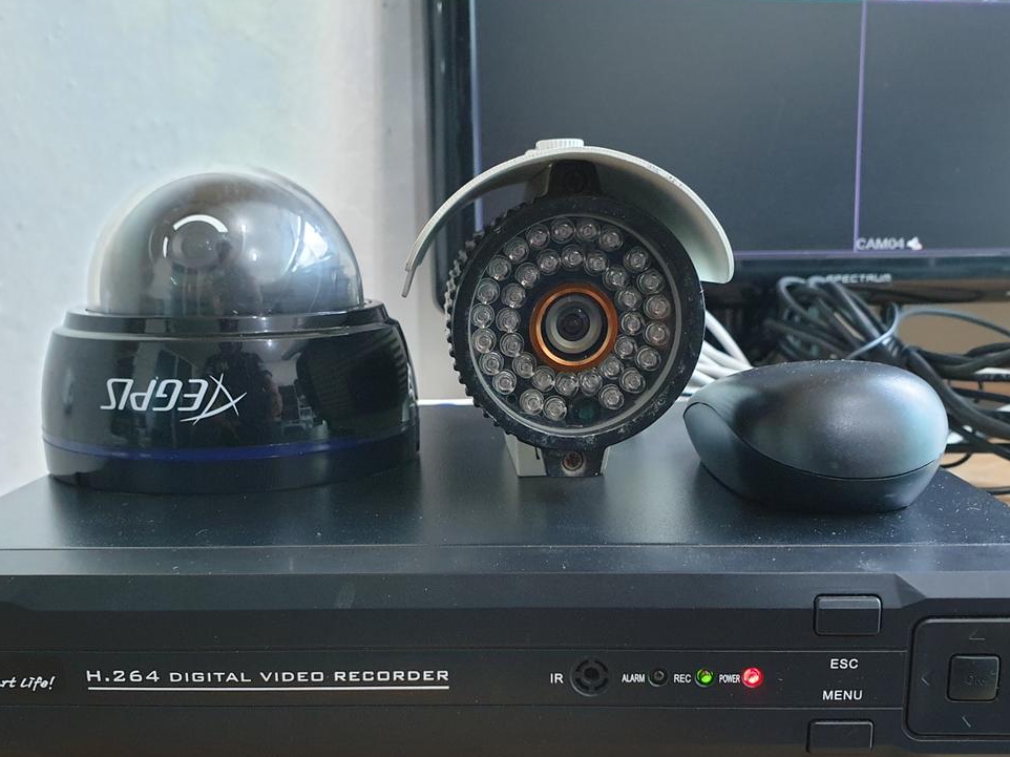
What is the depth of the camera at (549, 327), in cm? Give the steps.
Edge pixels: (485, 170), (651, 425)
True span ≈ 8.5 cm
Apparent span = √((651 - 485)² + (425 - 170)²) = 304 px
Focal length ≈ 1010 px
Depth = focal length × true span / apparent span = 1010 × 8.5 / 304 = 28.2 cm
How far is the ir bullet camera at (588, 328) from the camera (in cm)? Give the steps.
Edge pixels: (494, 165), (658, 420)
True span ≈ 8.4 cm
Apparent span = √((658 - 494)² + (420 - 165)²) = 303 px
Depth = focal length × true span / apparent span = 1010 × 8.4 / 303 = 28.0 cm
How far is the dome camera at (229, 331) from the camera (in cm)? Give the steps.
Edge pixels: (43, 369), (413, 369)
True span ≈ 10.6 cm
Apparent span = 413 - 43 = 370 px
Depth = focal length × true span / apparent span = 1010 × 10.6 / 370 = 28.9 cm
